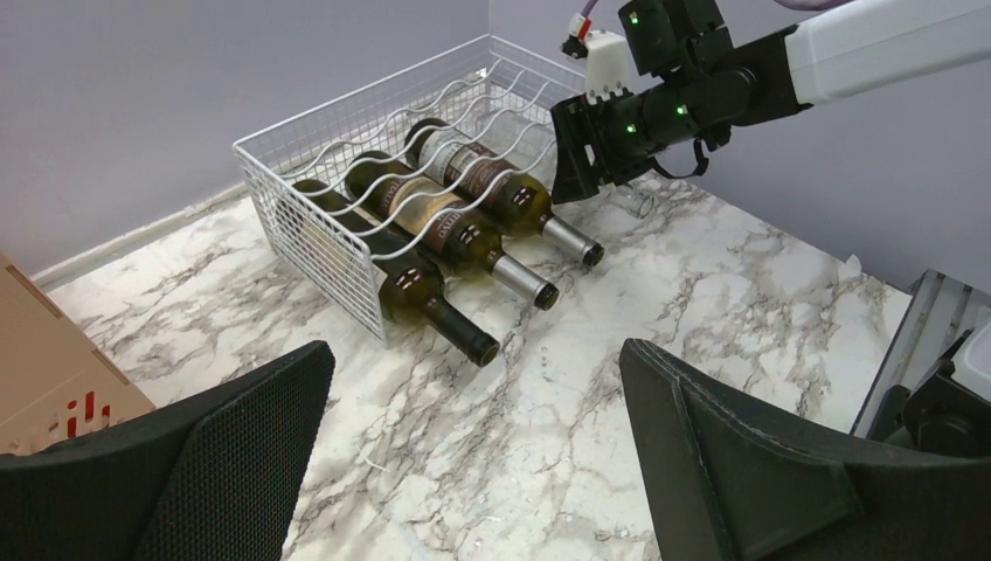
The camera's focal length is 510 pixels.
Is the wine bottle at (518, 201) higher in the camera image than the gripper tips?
Yes.
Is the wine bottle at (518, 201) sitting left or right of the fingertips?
Easy: right.
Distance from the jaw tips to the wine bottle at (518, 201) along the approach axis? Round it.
About 14 inches, forward only.
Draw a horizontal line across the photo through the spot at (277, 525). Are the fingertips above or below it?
In the photo, the fingertips are above the spot at (277, 525).
